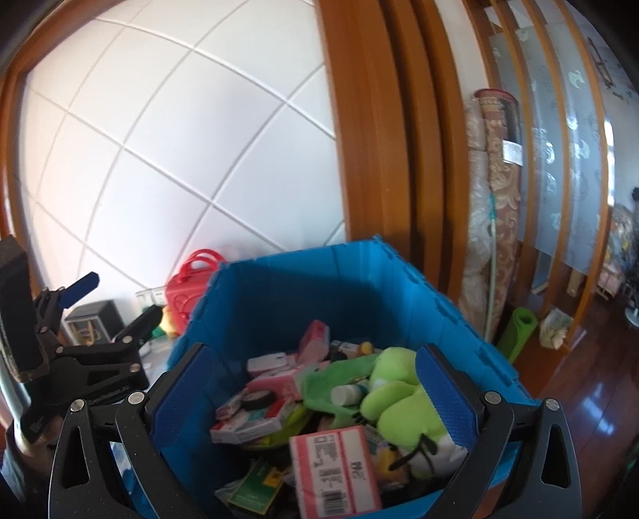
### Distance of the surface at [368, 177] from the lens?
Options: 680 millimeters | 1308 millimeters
680 millimeters

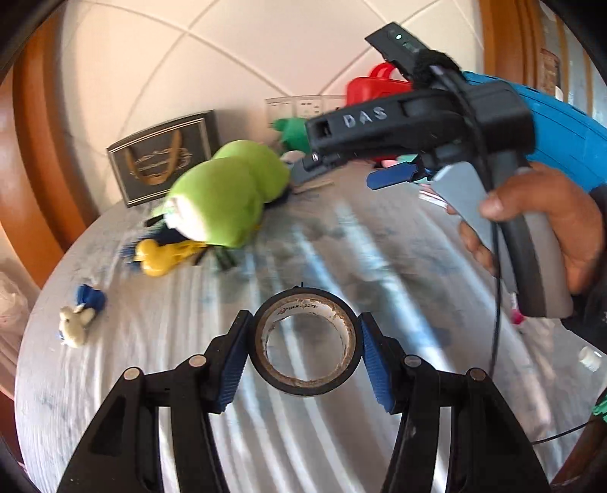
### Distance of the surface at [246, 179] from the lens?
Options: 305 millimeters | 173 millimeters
305 millimeters

